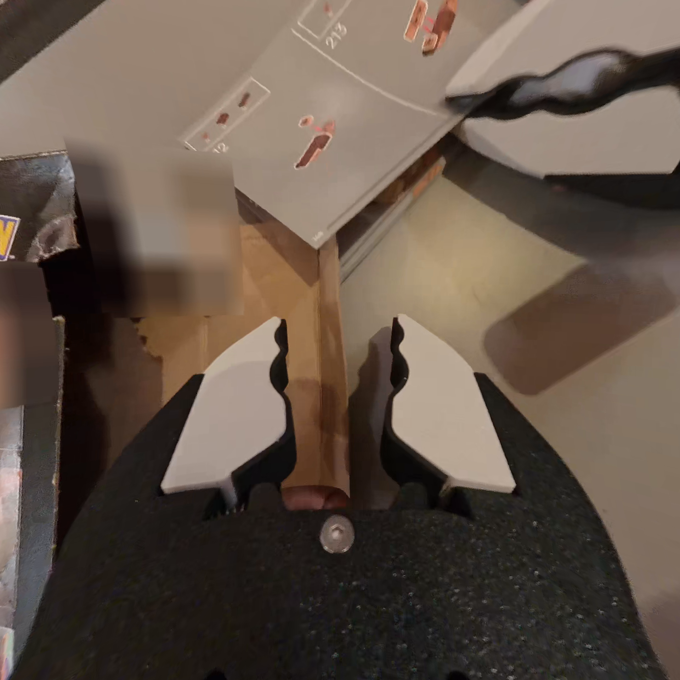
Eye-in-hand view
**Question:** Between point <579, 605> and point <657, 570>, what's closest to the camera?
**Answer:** point <579, 605>

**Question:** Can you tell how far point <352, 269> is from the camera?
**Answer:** 165 millimetres

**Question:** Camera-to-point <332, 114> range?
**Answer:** 158 millimetres

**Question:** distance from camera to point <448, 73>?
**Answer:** 152 millimetres

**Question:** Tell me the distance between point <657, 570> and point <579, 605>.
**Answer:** 174 millimetres

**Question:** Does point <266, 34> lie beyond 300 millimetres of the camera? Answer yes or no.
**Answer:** no

